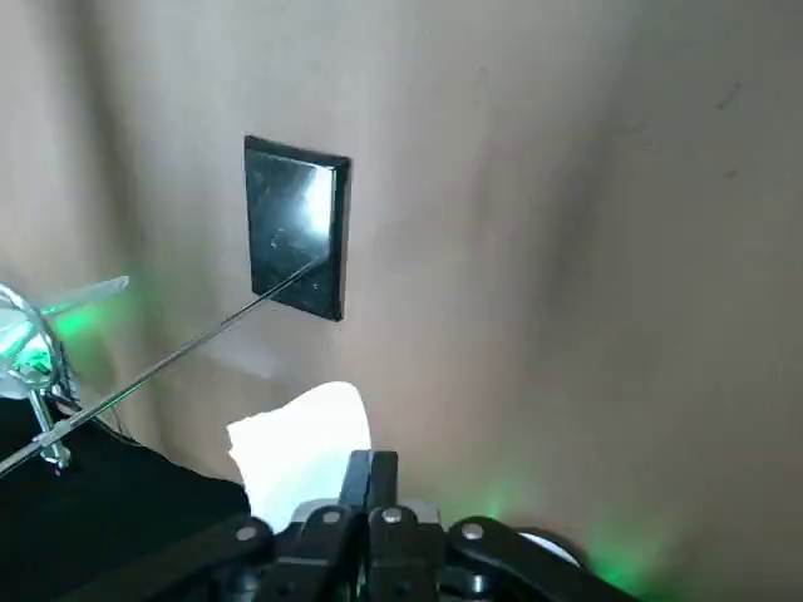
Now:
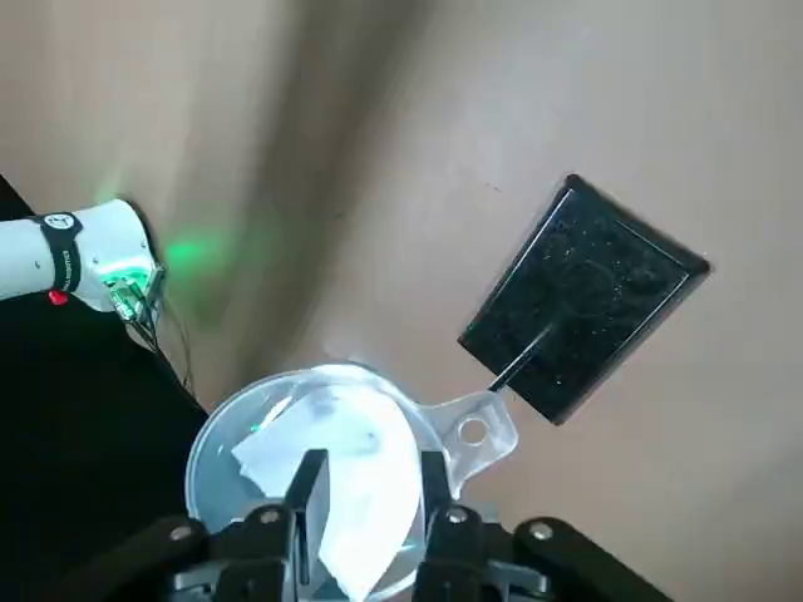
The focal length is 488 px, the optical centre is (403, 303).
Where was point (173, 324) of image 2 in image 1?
[89, 385]
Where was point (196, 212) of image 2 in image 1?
[57, 284]
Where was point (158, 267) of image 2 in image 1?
[54, 341]
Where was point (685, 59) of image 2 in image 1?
[261, 30]
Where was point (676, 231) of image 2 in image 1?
[321, 146]
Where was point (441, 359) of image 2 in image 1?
[254, 312]
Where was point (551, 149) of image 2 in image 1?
[229, 125]
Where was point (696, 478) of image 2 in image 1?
[431, 315]
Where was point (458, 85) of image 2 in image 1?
[158, 106]
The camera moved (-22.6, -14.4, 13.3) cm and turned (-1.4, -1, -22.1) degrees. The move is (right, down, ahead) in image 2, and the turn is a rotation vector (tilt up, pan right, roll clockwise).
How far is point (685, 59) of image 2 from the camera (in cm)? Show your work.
Same point in image 1: (261, 30)
Lens distortion: small
Corrected for the turn = (261, 30) rotated by (1.4, 1, 22.1) degrees = (384, -17)
Disparity in x = 384 − 685 = -301 px
Pixels from centre = 384 − 403 = -19 px
Depth = (focal length × move right − pixels from centre × move ahead) / disparity = (488 × (-22.6) − (-19) × 13.3) / (-301) = (-11028.8 − (-252.7)) / (-301) = -10776.1 / (-301) = 35.8 cm
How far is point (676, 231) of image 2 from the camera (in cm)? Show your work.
Same point in image 1: (321, 146)
Lens distortion: small
Corrected for the turn = (321, 146) rotated by (1.4, 1, 22.1) degrees = (397, 115)
Disparity in x = 397 − 676 = -279 px
Pixels from centre = 397 − 403 = -6 px
Depth = (focal length × move right − pixels from centre × move ahead) / disparity = (488 × (-22.6) − (-6) × 13.3) / (-279) = (-11028.8 − (-79.8)) / (-279) = -10949 / (-279) = 39.2 cm
